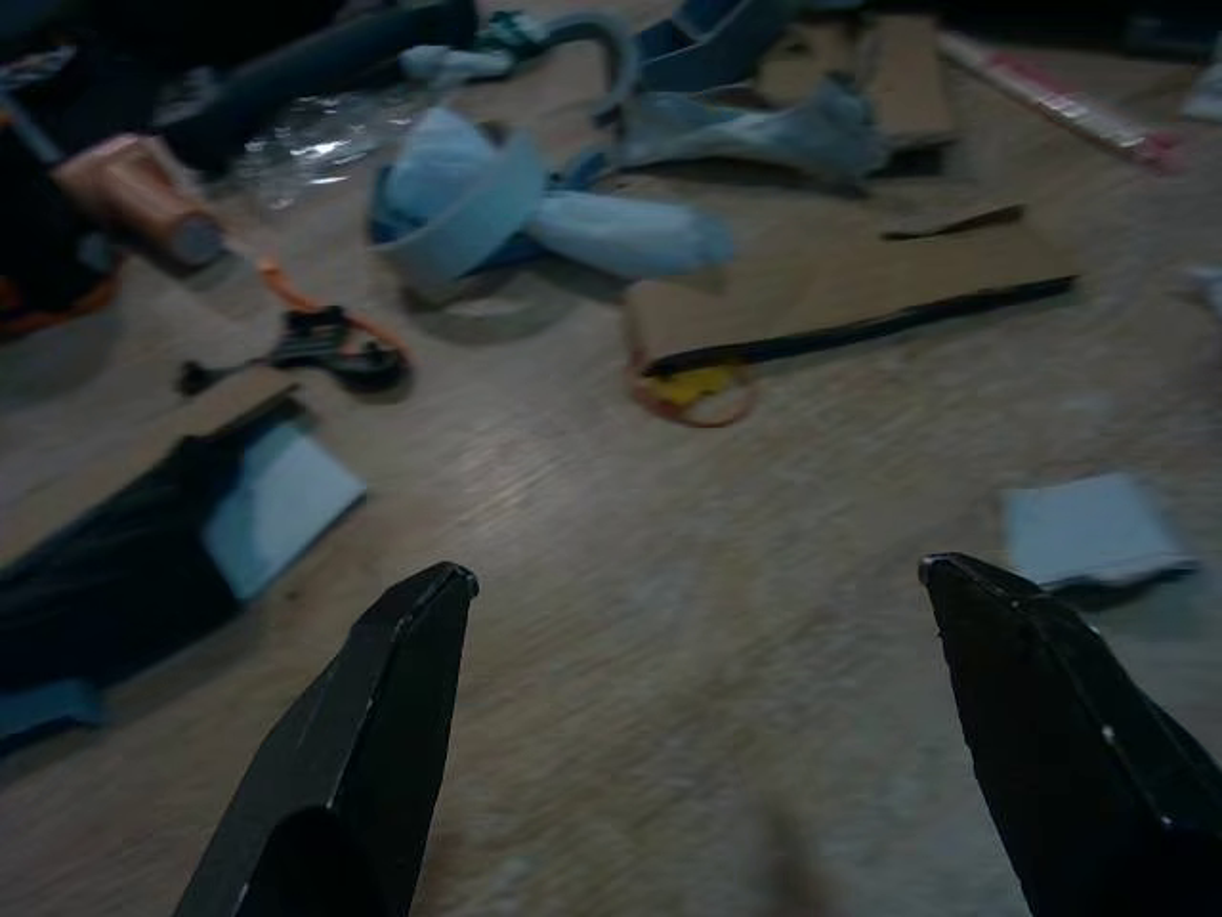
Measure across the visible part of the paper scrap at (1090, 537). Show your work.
True span ≈ 4.2 cm
Edge pixels: (1007, 552), (1171, 524)
Apparent span = sqrt((1171 - 1007)^2 + (552 - 524)^2) = 166 px
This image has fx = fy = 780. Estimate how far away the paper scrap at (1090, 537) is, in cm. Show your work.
Distance = focal length * true span / apparent span = 780 * 4.2 / 166 = 19.7 cm
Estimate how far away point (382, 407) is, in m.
0.29
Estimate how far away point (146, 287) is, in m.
0.39
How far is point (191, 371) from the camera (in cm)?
31.4
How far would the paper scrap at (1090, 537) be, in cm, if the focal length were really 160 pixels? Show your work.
Distance = focal length * true span / apparent span = 160 * 4.2 / 166 = 4.0 cm
